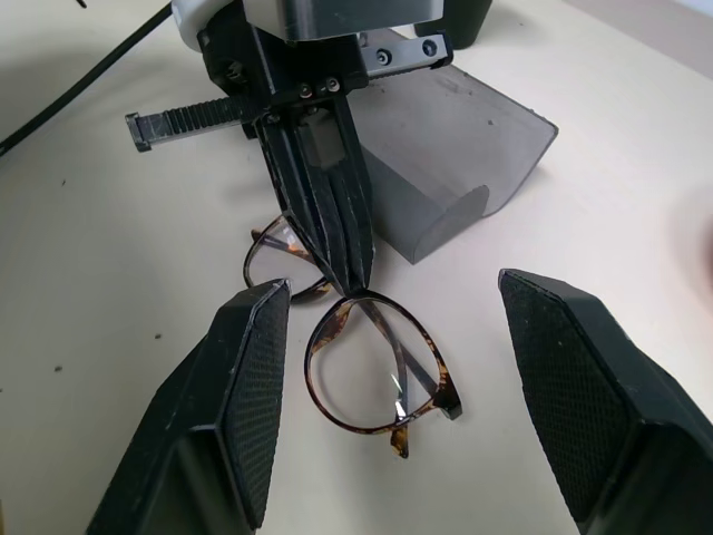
deeper object, the grey case at (446, 167) vs point (281, 106):
grey case at (446, 167)
distance from the grey case at (446, 167) to point (448, 45) (mm):
82
point (252, 113) distance from point (680, 288) (mm):
222
farther one between point (448, 45) and point (269, 348):
point (448, 45)
proximity winner point (614, 454) vs point (680, 288):
point (614, 454)
